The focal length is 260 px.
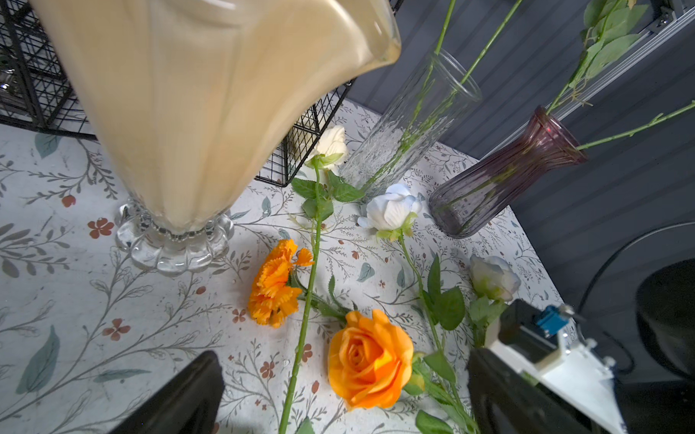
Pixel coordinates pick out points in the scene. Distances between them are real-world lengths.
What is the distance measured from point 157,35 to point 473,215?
18.29 inches

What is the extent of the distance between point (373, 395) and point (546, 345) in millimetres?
132

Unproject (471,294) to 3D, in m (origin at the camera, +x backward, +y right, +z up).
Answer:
(-0.423, 0.200, -0.119)

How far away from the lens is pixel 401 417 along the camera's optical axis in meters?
0.257

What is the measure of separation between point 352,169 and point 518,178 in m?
0.251

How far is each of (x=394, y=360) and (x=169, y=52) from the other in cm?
20.4

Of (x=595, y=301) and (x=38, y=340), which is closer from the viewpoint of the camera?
(x=38, y=340)

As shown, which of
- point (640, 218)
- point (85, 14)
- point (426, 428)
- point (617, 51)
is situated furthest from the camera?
point (640, 218)

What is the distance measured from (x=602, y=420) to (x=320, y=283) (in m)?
0.241

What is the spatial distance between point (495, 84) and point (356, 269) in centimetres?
55.8

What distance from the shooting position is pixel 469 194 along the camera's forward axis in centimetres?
44.1

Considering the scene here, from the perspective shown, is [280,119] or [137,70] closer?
[137,70]

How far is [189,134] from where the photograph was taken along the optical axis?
105 millimetres

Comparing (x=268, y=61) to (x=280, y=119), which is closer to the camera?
(x=268, y=61)

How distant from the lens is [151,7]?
0.205 ft

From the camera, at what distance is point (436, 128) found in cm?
29.8

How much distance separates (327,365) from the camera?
24.5cm

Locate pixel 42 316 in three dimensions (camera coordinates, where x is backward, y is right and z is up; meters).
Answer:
(-0.164, -0.200, -0.061)

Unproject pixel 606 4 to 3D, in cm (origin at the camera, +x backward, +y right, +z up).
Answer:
(-34.2, 33.8, 26.0)

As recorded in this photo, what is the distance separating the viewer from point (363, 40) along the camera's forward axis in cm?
9.1

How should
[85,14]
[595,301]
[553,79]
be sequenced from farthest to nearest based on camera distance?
[553,79] > [595,301] > [85,14]

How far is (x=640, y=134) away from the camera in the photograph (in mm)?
562

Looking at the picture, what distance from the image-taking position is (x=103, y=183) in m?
0.220
